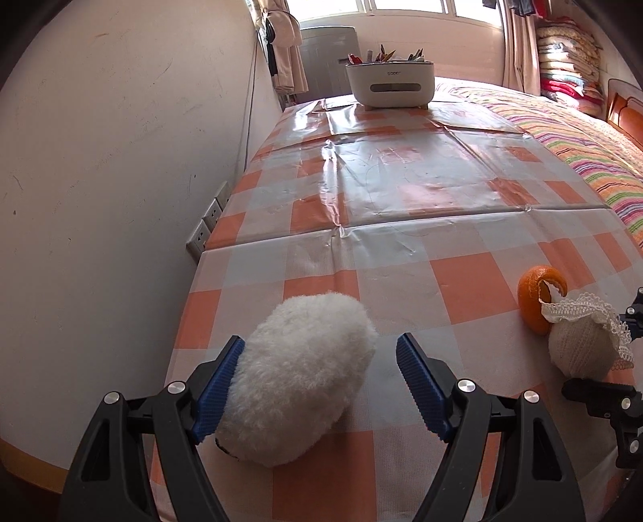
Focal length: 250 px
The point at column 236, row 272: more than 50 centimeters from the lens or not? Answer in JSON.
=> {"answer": false}
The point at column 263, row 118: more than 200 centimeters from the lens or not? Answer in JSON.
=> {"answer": false}
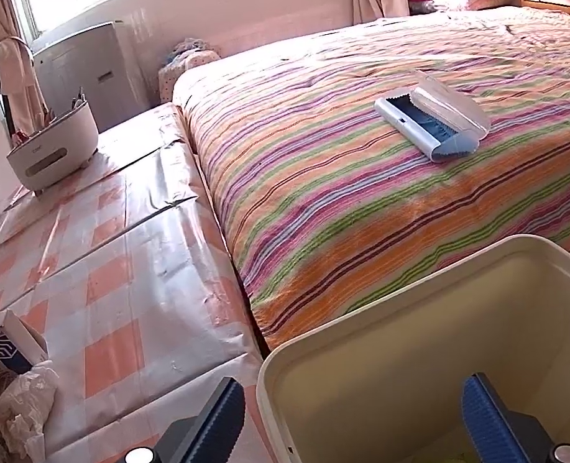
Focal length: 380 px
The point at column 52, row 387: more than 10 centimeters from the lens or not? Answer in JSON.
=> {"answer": true}
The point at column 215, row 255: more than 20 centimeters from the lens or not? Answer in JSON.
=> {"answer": true}
